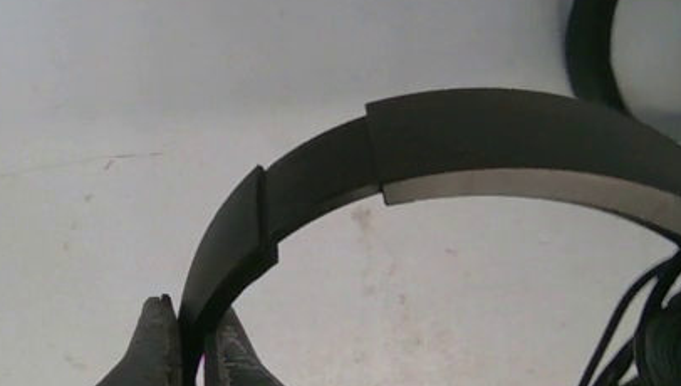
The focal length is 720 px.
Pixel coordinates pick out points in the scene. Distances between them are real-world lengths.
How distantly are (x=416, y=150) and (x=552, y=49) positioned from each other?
331 mm

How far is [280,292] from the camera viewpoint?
38.6cm

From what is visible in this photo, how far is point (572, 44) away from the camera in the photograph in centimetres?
40.7

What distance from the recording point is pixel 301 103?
0.379 meters

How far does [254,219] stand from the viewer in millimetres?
120

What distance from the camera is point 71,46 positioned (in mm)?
338

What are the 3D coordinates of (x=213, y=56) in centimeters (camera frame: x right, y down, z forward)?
(-6.4, -6.9, 36.2)

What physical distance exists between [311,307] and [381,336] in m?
0.045

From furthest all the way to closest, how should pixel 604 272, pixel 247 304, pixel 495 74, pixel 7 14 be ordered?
pixel 604 272 → pixel 495 74 → pixel 247 304 → pixel 7 14

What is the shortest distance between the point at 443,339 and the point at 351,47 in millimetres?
171

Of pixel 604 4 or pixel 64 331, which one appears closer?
pixel 64 331

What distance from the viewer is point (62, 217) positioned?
0.344 metres

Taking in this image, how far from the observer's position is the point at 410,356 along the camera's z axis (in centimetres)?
41.5

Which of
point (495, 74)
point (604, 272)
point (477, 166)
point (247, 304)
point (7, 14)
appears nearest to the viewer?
point (477, 166)

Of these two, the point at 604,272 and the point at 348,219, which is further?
the point at 604,272

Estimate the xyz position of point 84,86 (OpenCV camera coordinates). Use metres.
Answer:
(-0.125, -0.053, 0.342)

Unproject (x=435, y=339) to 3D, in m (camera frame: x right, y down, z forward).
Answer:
(0.052, 0.083, 0.419)

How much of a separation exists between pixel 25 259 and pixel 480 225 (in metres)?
0.246

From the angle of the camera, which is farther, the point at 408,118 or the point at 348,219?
the point at 348,219

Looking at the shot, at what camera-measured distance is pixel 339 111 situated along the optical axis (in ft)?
1.268

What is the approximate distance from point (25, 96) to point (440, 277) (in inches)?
9.50

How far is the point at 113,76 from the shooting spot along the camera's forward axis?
0.346m

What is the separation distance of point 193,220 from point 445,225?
14.0 cm
